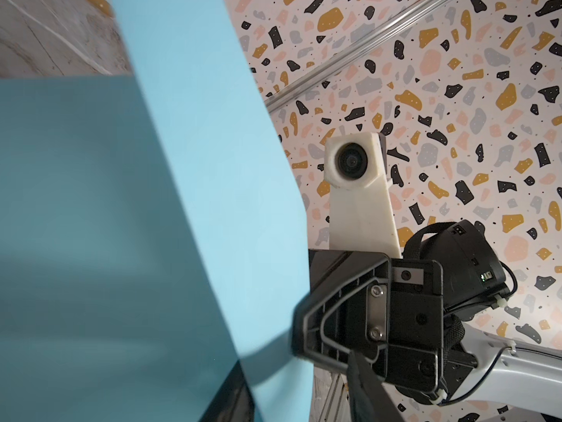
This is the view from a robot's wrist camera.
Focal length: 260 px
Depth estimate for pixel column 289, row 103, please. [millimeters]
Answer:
805 millimeters or so.
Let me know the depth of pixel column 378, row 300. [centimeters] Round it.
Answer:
14 centimeters, roughly.
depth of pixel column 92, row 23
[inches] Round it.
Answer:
Roughly 16 inches.
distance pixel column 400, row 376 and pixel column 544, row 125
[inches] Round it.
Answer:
Around 31 inches, point to point.
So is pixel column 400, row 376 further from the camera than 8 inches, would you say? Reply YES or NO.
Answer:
NO
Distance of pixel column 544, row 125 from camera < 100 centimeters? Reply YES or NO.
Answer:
YES
